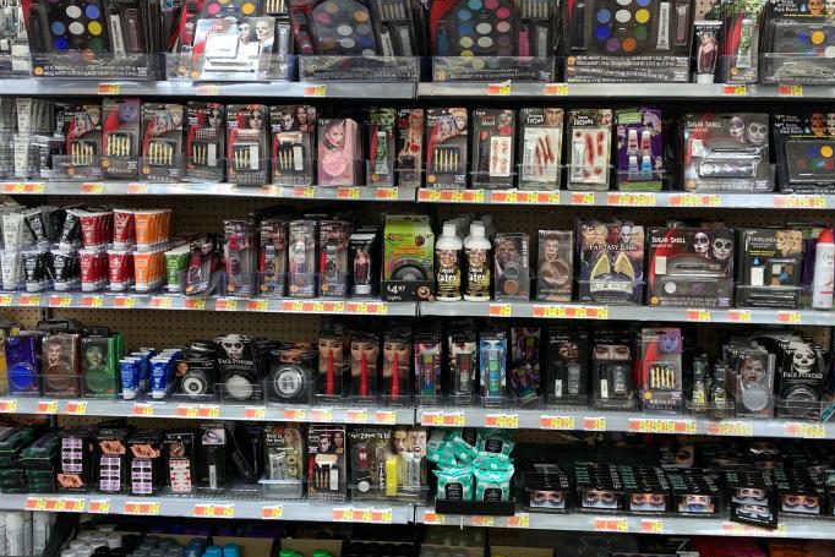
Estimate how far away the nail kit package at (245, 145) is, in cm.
277.0
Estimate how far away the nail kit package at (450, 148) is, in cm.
273.8
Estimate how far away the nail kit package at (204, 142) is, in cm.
281.2
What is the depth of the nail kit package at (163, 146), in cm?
283.0
